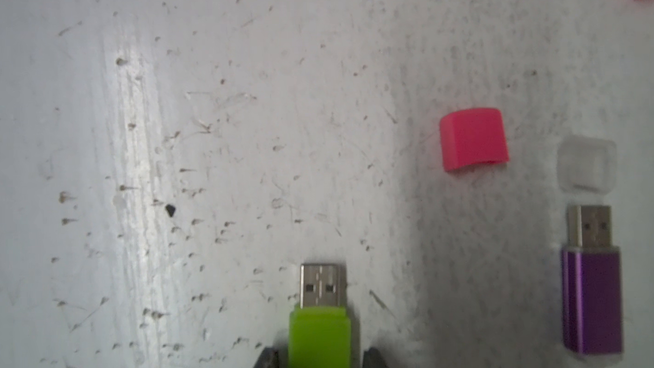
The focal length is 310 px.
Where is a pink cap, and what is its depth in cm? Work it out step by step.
Location: (474, 139)
Edge pixels: (466, 109), (476, 166)
Apparent size = √((476 − 466)² + (166 − 109)²) = 58 px
True size ≈ 1.7 cm
Distance from the camera = focal length × true size ÷ apparent size = 310 × 1.7 ÷ 58 = 9.1 cm
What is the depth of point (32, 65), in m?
0.09
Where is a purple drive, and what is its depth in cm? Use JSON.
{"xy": [592, 297], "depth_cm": 10.0}
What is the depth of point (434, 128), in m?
0.10
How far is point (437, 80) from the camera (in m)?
0.10
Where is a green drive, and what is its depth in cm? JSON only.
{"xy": [320, 346], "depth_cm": 9.0}
